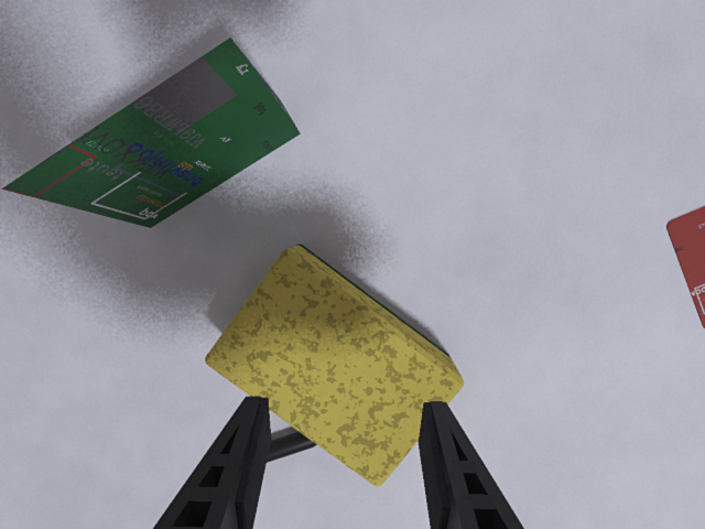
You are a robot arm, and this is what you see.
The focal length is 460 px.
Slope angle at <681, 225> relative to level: 0 deg
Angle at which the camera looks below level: 83 deg
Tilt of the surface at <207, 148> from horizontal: 77 deg
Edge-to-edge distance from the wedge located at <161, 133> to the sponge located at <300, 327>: 4.1cm
